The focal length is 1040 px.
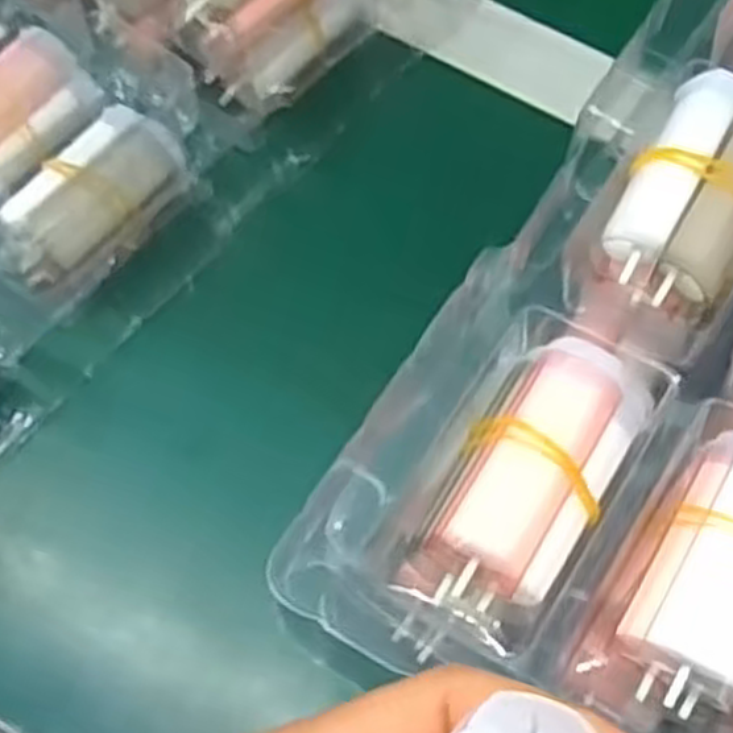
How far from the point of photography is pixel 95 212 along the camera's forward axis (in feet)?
1.196

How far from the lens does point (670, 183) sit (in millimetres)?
272

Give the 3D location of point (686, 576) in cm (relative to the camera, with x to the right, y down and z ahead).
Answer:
(7.4, 4.9, 23.0)

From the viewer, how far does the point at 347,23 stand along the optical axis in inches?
16.23

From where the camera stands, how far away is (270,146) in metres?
0.411

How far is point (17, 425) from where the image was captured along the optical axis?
0.364 m

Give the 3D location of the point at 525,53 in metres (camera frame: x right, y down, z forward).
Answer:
(0.069, -0.131, 0.445)

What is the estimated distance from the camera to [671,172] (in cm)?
27.3

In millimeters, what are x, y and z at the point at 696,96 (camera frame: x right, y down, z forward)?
(92, -75, 286)

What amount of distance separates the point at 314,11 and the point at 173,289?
0.383ft

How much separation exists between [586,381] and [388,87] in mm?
218

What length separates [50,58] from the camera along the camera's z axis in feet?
1.317

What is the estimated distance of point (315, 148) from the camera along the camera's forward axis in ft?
1.354

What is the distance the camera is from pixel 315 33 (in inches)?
15.79
